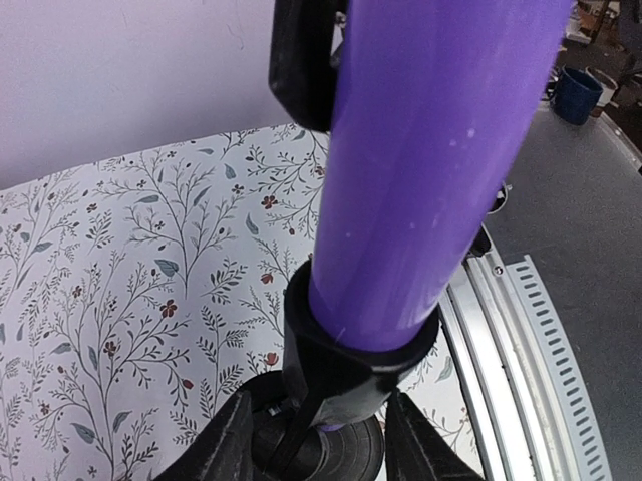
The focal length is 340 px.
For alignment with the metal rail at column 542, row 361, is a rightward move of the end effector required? yep
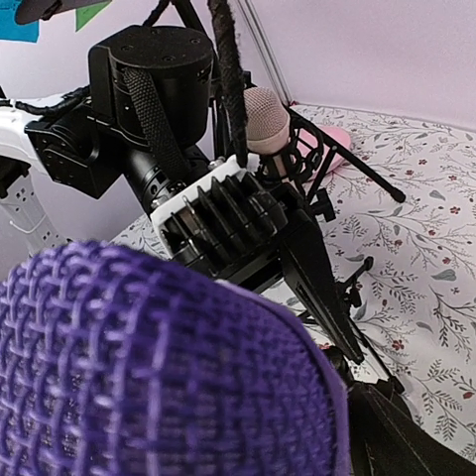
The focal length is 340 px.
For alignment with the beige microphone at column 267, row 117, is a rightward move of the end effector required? yep
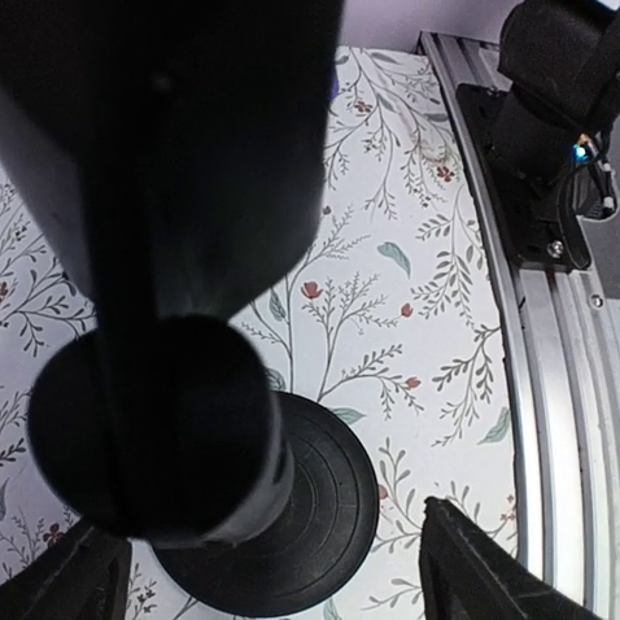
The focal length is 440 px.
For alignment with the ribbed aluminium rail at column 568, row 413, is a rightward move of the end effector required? yep
